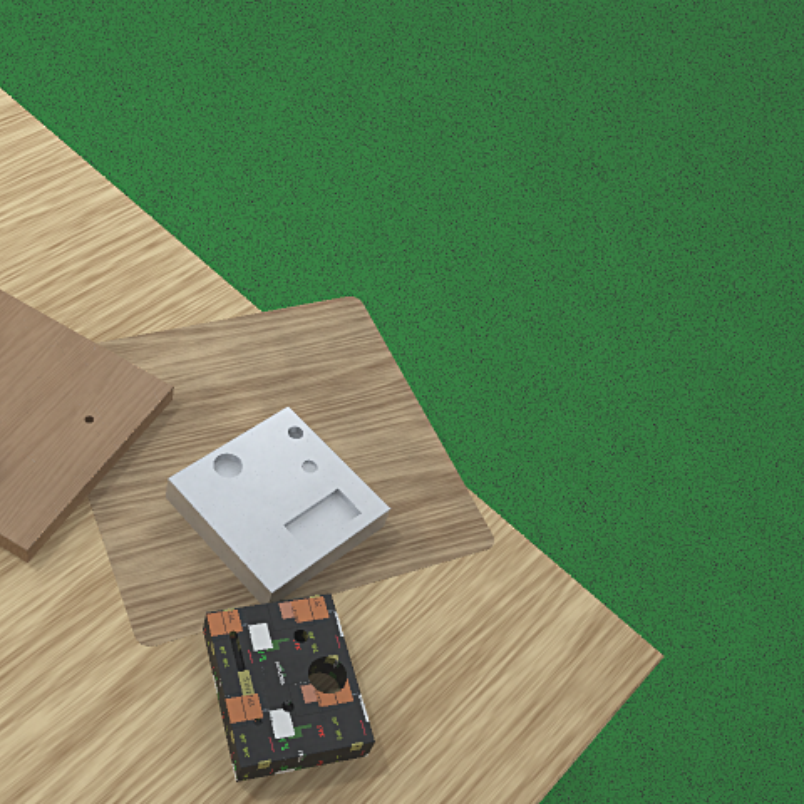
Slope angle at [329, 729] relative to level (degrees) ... 0
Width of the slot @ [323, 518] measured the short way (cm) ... 3
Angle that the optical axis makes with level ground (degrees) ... 49
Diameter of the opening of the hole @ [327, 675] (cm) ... 3
